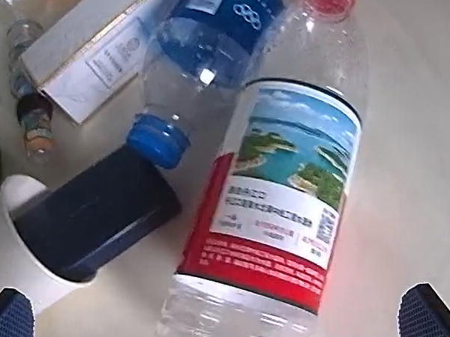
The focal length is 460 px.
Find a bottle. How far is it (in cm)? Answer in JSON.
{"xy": [244, 298], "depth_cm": 16.5}
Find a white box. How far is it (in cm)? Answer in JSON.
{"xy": [90, 55], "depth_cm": 28.7}
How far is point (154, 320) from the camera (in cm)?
24.1
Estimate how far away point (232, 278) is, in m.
0.167
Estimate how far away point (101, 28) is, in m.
0.284
